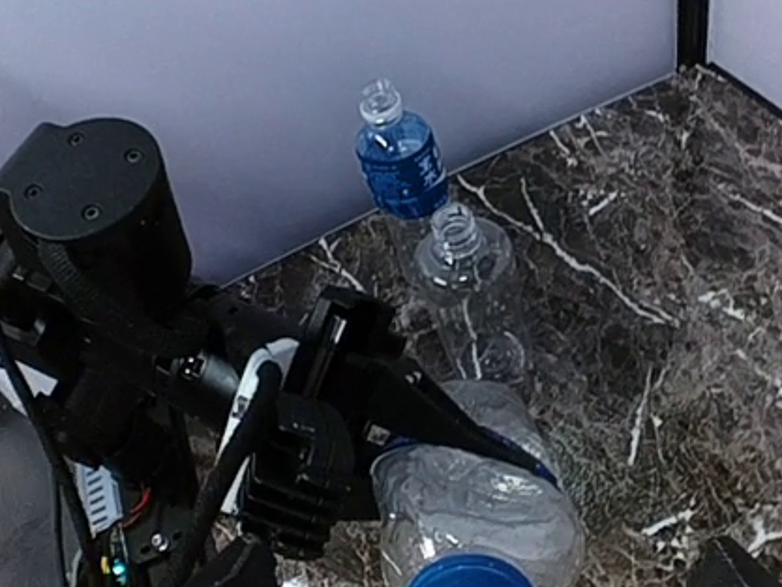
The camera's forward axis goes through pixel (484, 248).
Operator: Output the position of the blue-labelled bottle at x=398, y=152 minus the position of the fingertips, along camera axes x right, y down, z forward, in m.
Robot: (-0.065, -0.125, 0.388)
